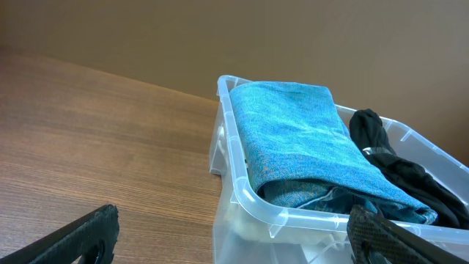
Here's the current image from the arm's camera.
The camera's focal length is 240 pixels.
How much lateral travel brings the tool tip in line with the blue cloth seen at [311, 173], in mm? Format: JSON Positive means right.
=> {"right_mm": 69}
How much distance separates the camera from the blue cloth, in mm? Format: JSON
=> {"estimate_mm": 211}
